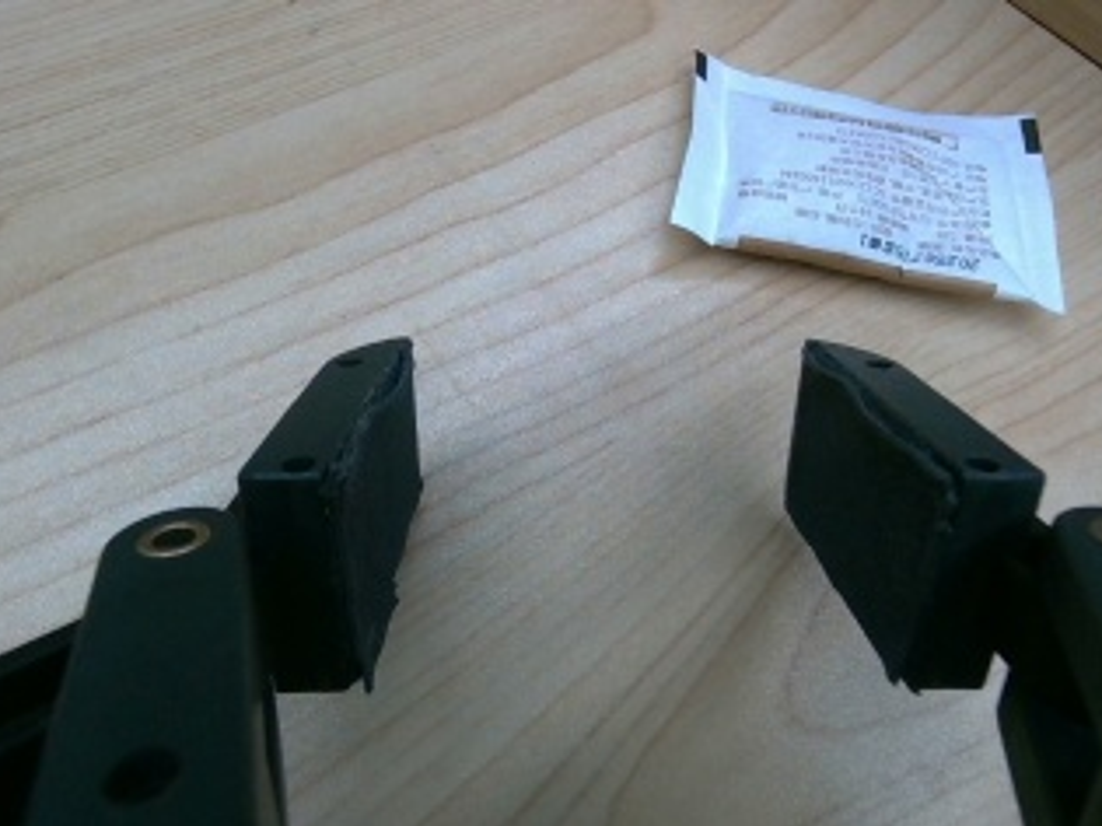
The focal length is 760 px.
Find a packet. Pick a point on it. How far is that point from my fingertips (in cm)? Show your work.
Where the fingertips would meet: at (625, 463), depth ≈ 11.2 cm
Packet: at (837, 183), depth ≈ 13.1 cm
Ahead = object depth − fingertip depth = 13.1 − 11.2 = 1.9 cm
Right of the fingertips ≈ 3.9 cm
Down from the fingertips ≈ -4.7 cm
Distance = √(ahead² + right² + down²) = √(1.9² + 3.9² + (-4.7)²) = 6.4 cm
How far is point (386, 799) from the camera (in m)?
0.09
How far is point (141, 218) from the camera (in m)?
0.12
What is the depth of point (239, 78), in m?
0.14
